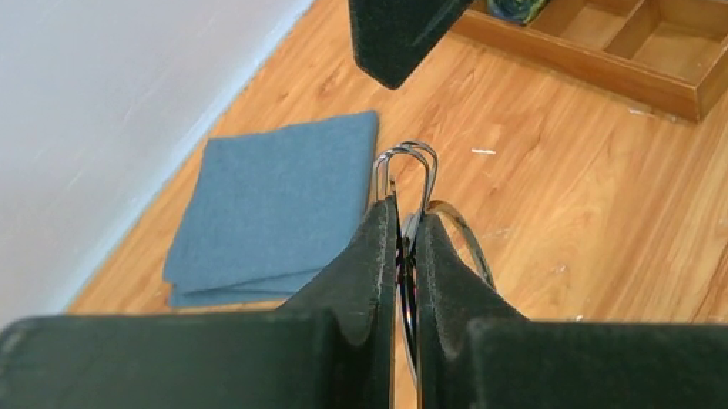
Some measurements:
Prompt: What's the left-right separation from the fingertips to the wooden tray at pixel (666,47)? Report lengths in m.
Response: For the wooden tray: 0.229m right.

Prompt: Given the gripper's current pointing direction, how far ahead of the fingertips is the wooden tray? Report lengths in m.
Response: Around 0.326m to go.

